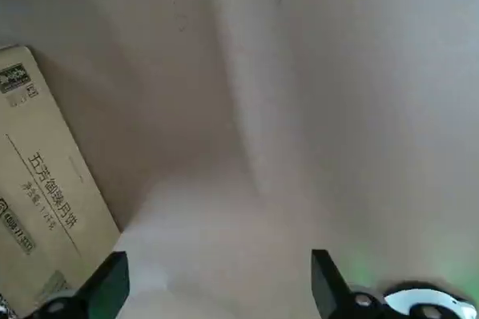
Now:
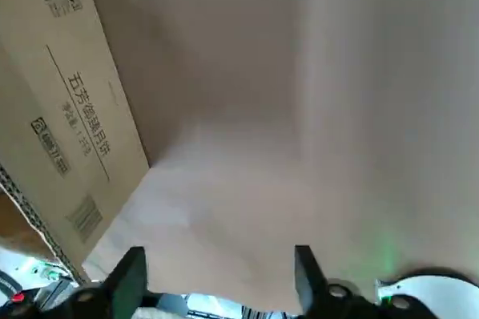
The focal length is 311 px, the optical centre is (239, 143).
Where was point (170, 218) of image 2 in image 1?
[148, 283]
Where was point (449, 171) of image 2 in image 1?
[390, 186]
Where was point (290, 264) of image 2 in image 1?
[275, 309]
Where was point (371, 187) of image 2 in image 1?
[328, 214]
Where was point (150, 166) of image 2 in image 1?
[121, 231]
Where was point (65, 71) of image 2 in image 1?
[25, 153]
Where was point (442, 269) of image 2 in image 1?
[415, 283]
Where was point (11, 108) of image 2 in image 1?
out of view
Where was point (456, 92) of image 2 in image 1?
[373, 118]
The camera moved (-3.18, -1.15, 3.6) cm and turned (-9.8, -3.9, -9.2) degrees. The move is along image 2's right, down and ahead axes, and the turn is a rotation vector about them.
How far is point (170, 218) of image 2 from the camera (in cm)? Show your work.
Same point in image 1: (148, 283)
Lens distortion: small
With the camera's turn undone = (148, 283) rotated by (9.8, 3.9, 9.2) degrees = (159, 208)
Disparity in x = 159 - 170 = -11 px
Pixels from centre = 159 - 239 = -80 px
Depth = (focal length × move right - pixels from centre × move ahead) / disparity = (311 × (-3.18) - (-80) × 3.6) / (-11) = (-988.98 - (-288)) / (-11) = -700.98 / (-11) = 63.7 cm
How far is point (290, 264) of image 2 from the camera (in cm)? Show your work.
Same point in image 1: (275, 309)
Lens distortion: small
With the camera's turn undone = (275, 309) rotated by (9.8, 3.9, 9.2) degrees = (272, 252)
Disparity in x = 272 - 290 = -18 px
Pixels from centre = 272 - 239 = 33 px
Depth = (focal length × move right - pixels from centre × move ahead) / disparity = (311 × (-3.18) - 33 × 3.6) / (-18) = (-988.98 - 118.8) / (-18) = -1107.78 / (-18) = 61.5 cm
